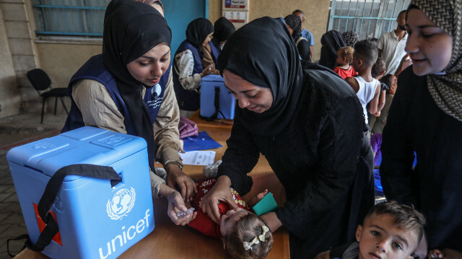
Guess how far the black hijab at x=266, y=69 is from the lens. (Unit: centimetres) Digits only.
102
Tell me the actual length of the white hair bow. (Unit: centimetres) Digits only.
10
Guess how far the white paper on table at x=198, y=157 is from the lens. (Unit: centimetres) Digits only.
169
